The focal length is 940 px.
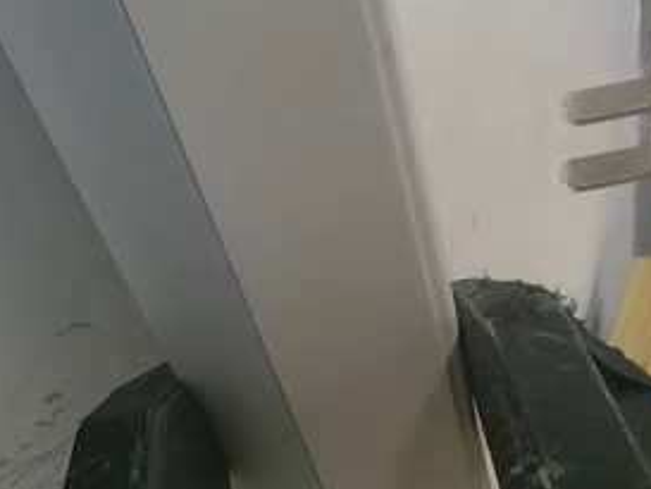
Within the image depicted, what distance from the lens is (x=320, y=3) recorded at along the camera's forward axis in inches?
2.87

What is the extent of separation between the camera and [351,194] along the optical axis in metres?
0.079

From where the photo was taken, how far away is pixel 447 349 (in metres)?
0.088

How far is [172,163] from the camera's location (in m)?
0.077

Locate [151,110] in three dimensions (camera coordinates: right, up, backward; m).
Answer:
(-0.014, 0.011, -0.076)

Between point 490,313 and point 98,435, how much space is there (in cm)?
3.7

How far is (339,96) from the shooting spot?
76 millimetres

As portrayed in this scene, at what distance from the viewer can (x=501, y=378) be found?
77mm

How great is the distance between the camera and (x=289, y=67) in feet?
0.244

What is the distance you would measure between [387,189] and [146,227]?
21 millimetres

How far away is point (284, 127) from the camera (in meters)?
0.076

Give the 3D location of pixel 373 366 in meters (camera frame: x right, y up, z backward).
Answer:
(0.004, -0.011, -0.088)

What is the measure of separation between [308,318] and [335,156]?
16 mm

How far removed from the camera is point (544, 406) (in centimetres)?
7.2

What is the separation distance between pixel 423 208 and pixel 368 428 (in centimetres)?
2.3

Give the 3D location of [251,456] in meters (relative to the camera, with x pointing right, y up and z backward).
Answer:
(-0.008, -0.022, -0.095)
